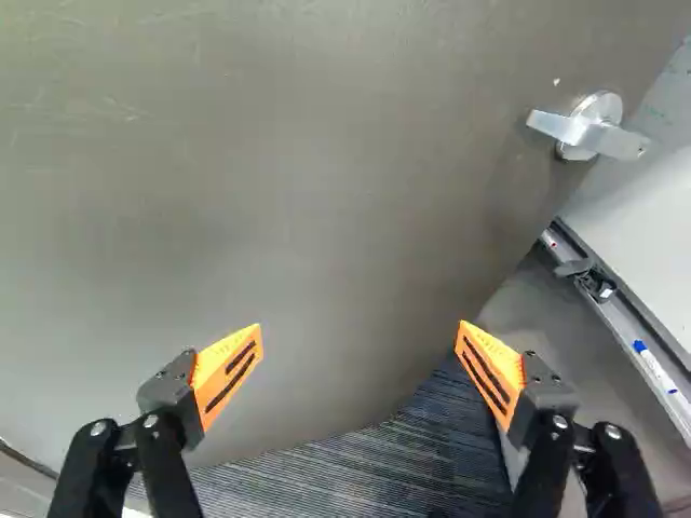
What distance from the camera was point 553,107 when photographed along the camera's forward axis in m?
0.30

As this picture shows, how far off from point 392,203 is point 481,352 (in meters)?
0.22

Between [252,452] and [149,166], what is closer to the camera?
[149,166]

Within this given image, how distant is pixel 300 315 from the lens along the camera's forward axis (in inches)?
16.66

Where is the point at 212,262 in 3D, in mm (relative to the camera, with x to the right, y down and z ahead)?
(-173, -7, 312)

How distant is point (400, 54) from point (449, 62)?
51 millimetres

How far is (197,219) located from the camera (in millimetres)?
273

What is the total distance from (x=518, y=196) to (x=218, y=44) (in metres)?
0.40

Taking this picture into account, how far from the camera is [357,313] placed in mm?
464

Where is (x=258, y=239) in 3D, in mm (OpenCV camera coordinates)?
(-115, -35, 307)

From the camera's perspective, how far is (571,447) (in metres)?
0.09

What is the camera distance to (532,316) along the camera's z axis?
110.9 cm

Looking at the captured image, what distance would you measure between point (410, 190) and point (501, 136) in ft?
0.40

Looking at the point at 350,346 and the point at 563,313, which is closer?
the point at 350,346

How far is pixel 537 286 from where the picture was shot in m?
1.15

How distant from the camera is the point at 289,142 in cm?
24.8

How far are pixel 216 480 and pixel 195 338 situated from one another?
25.01 inches

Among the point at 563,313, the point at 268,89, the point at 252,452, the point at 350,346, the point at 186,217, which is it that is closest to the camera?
the point at 268,89

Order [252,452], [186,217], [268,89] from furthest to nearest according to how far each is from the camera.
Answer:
1. [252,452]
2. [186,217]
3. [268,89]

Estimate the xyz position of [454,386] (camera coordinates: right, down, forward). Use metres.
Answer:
(0.436, 0.522, 1.133)

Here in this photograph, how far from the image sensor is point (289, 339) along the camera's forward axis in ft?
1.50

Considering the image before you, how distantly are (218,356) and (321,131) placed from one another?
216 mm

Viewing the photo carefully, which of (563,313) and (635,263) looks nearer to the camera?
(635,263)
